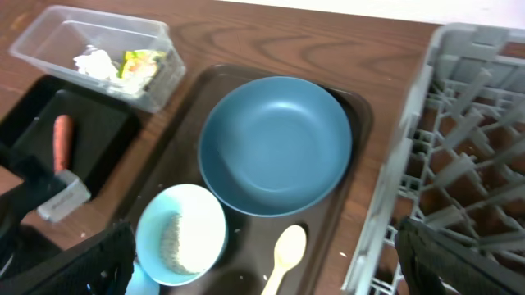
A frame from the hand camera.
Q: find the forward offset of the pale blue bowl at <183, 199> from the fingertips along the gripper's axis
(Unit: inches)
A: 8.9in ahead.
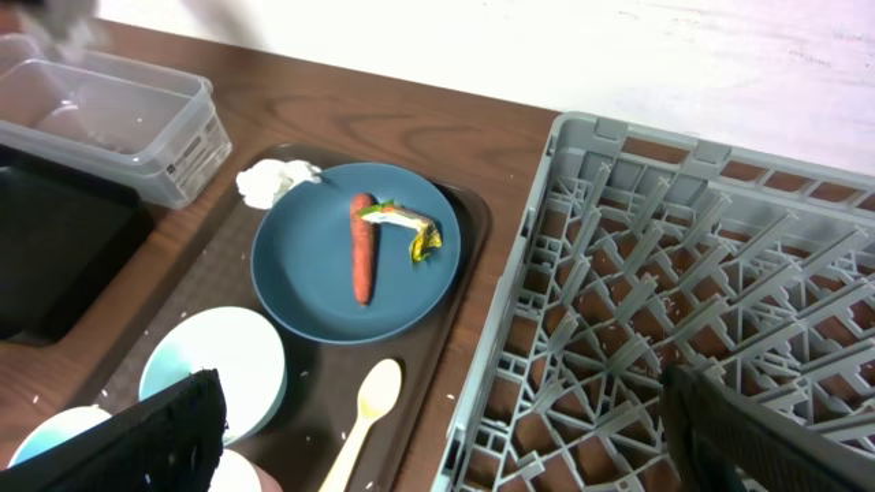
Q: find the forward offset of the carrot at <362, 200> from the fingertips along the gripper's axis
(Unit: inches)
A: 15.1in ahead.
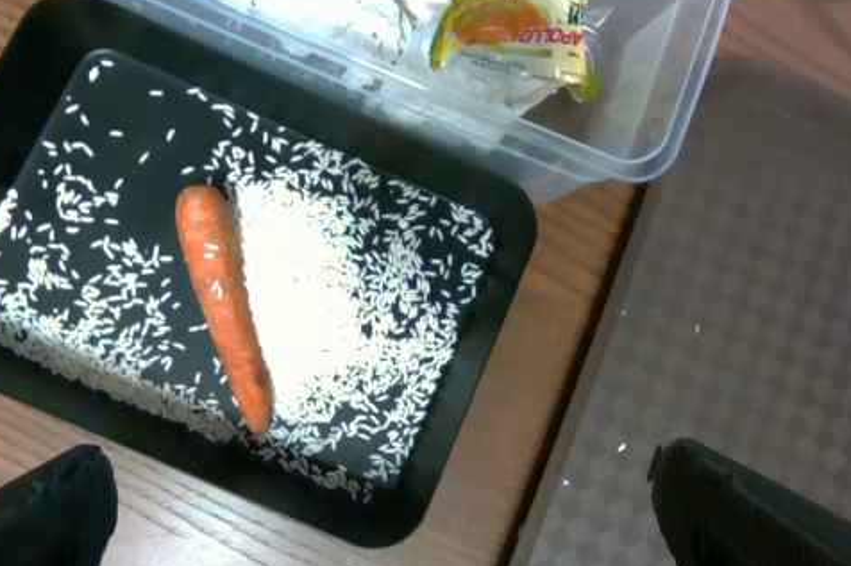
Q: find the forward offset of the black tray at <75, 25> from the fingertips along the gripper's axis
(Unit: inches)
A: 9.9in ahead.
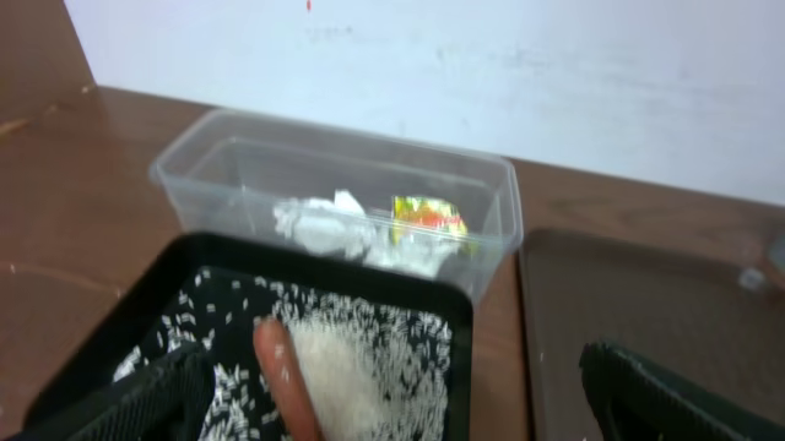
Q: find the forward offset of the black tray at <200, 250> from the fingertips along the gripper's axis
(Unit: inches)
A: 9.8in ahead.
